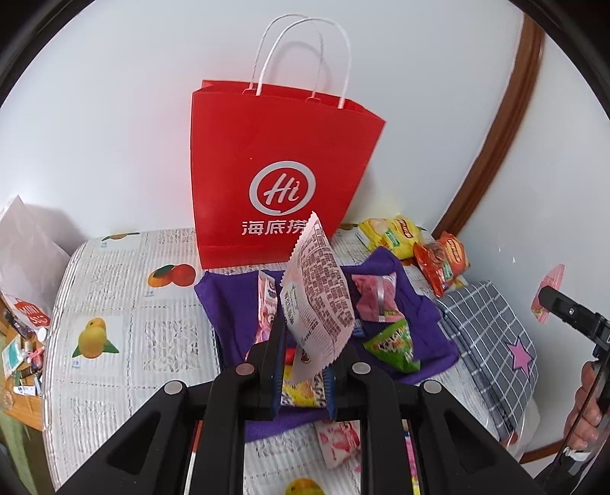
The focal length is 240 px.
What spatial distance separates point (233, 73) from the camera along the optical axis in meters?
0.235

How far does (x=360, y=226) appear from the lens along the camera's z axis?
48.8 cm

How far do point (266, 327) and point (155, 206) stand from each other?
0.974 ft

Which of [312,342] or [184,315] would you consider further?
[184,315]

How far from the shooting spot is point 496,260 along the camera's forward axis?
508 mm

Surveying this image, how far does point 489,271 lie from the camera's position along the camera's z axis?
1.747ft

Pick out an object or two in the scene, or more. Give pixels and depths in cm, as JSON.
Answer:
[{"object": "pale pink snack packet", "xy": [318, 300], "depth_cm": 8.9}, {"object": "green packet", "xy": [392, 344], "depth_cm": 28.6}, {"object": "fruit-print tablecloth", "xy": [126, 304], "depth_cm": 27.4}, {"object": "red paper bag", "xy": [278, 171], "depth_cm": 25.8}, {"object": "purple towel", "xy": [415, 308], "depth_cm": 36.1}]

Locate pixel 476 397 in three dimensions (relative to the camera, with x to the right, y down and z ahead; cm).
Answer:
(30.9, 23.5, 27.5)

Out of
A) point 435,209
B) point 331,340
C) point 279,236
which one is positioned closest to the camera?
point 331,340

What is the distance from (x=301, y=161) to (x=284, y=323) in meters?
0.210

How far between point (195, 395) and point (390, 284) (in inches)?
13.06

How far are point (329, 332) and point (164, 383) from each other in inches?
10.06

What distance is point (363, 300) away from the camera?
0.354 m

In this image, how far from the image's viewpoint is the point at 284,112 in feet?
0.665

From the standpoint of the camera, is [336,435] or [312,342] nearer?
[312,342]

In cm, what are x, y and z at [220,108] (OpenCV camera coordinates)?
(-7.8, -15.1, 18.0)

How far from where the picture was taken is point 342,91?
0.982 ft

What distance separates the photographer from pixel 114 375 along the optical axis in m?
0.202
